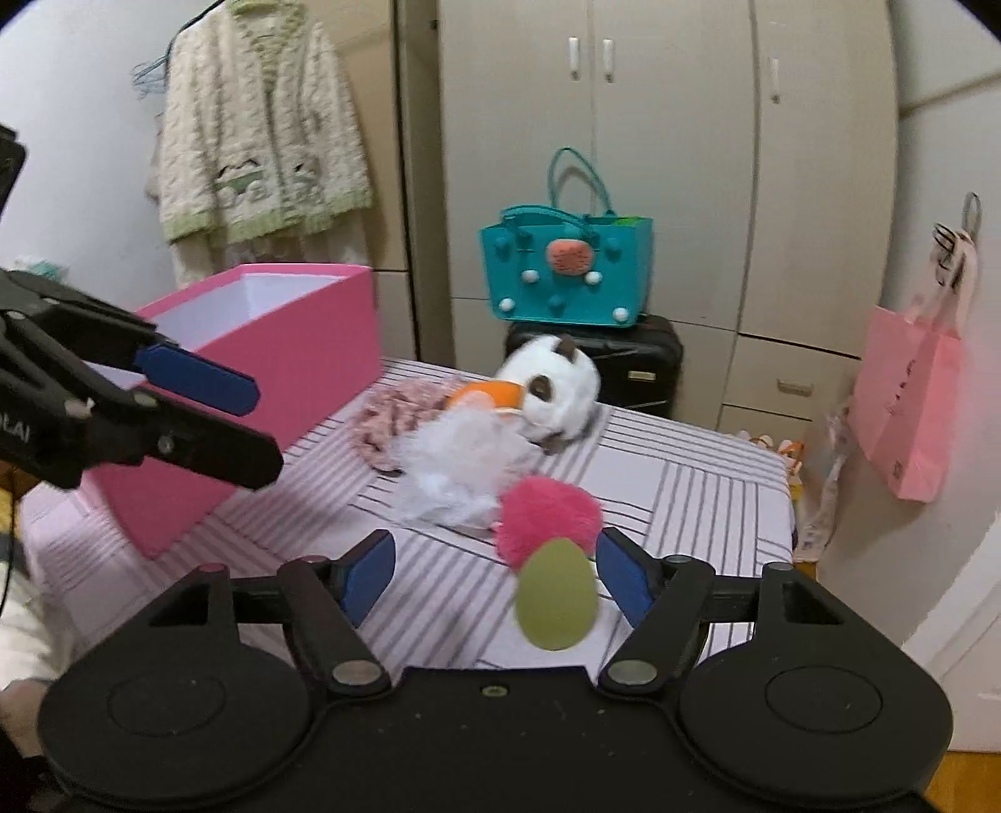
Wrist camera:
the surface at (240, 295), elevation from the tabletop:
81 millimetres
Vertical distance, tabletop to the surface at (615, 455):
0 millimetres
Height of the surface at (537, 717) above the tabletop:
144 millimetres
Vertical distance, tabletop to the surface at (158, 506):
32 millimetres
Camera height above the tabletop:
200 millimetres
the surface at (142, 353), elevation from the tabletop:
147 millimetres
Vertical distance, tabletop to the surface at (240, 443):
129 millimetres
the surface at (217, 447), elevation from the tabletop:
132 millimetres
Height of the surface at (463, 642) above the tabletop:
0 millimetres
